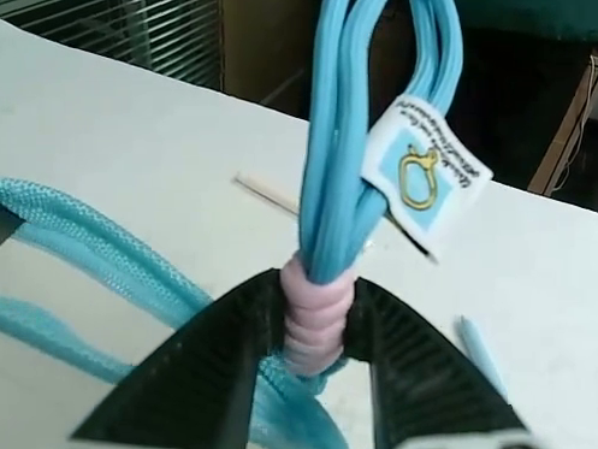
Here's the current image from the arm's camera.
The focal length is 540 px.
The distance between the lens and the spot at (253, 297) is 127 mm.
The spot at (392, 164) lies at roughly 128 mm from the camera.
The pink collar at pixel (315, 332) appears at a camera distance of 132 mm.
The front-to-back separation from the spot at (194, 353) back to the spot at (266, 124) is 361 mm.
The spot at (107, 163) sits 420 mm from the camera.
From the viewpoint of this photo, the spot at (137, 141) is 440 mm away.
